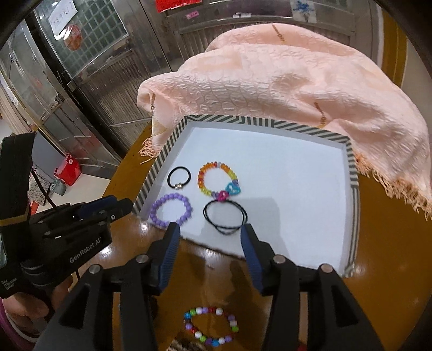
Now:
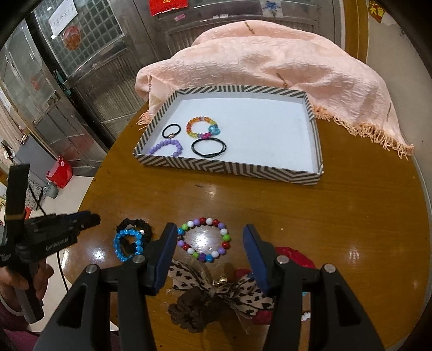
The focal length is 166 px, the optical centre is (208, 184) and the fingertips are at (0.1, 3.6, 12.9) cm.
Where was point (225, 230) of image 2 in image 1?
[235, 322]
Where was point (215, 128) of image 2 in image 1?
[234, 187]
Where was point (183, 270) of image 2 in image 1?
out of view
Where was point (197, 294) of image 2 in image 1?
out of view
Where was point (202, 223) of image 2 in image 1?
[211, 312]
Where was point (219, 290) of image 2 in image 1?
out of view
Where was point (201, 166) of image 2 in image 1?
[214, 245]
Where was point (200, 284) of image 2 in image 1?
out of view
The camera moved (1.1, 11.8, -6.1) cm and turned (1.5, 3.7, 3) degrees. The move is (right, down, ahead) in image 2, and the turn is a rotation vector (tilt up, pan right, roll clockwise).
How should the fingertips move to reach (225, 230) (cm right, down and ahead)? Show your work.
Same point in image 1: (235, 322)
Lens distortion: too large to triangulate
Depth by eye ~ 21.4 cm
Right of the camera ~ 2.3 cm
Down from the camera ~ 6.1 cm
Offset = (right, down, depth) - fingertips = (2.3, 6.1, 21.4) - (0.1, 3.6, 12.9) = (2.2, 2.5, 8.5) cm
Between the fingers? no
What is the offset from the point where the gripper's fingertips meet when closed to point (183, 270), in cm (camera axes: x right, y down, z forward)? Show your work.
Same point in image 1: out of view, so can't triangulate
Depth by eye ~ 17.6 cm
Right of the camera ~ -3.0 cm
Down from the camera ~ 10.1 cm
Offset = (right, down, depth) - fingertips = (-3.0, 10.1, 17.6) - (0.1, 3.6, 12.9) = (-3.1, 6.5, 4.7) cm
Between the fingers? no
